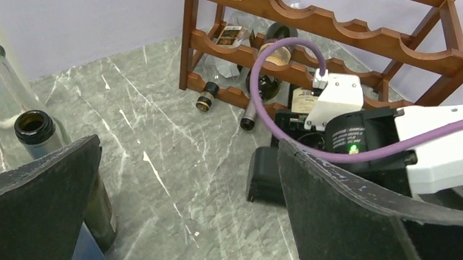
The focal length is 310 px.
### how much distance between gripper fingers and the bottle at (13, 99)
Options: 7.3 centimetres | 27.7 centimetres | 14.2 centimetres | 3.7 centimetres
27.7 centimetres

